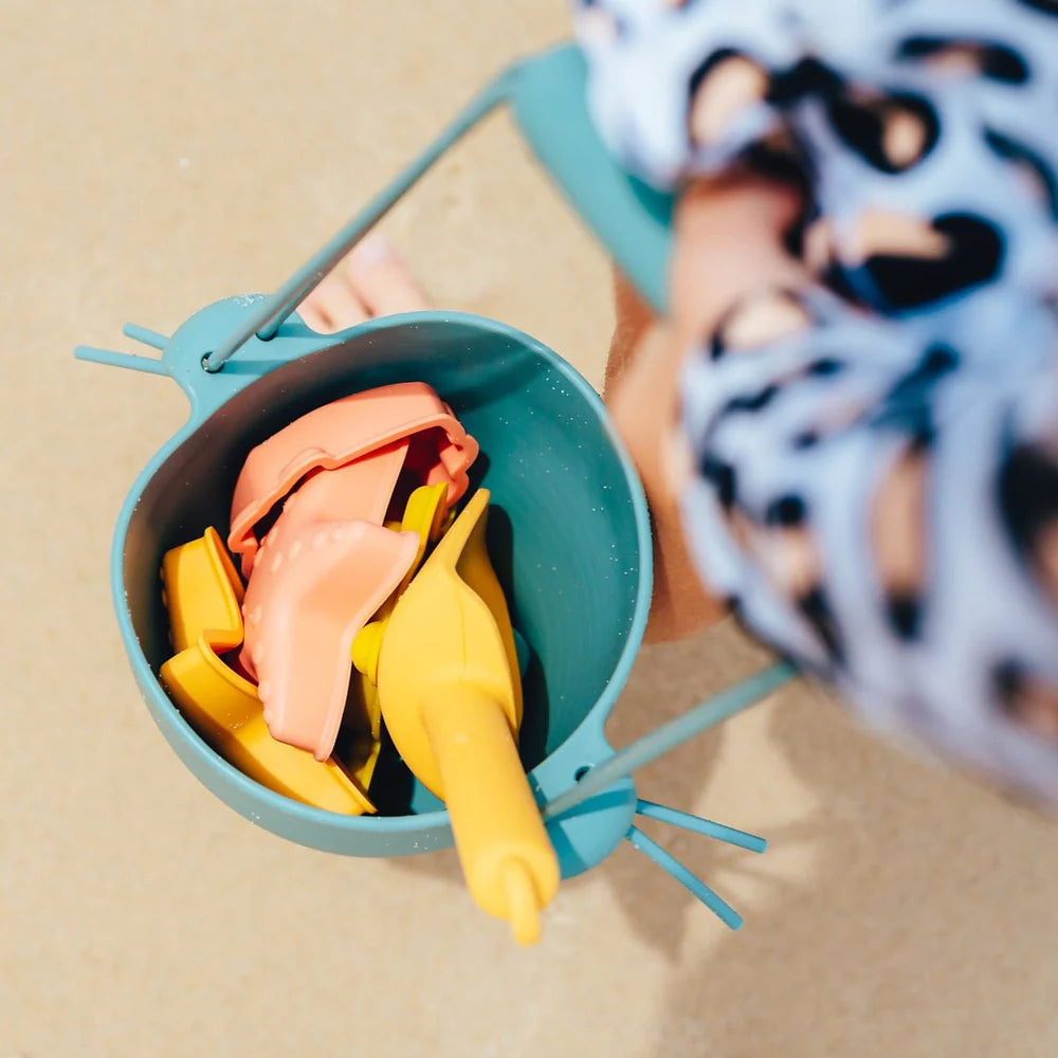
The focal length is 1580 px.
Operator: How far off is the yellow silicone toy @ [470, 721] from whoever took this picture? Measure in cm. A rough figure will do. Answer in a sentence.
Robot: It's about 47 cm away.
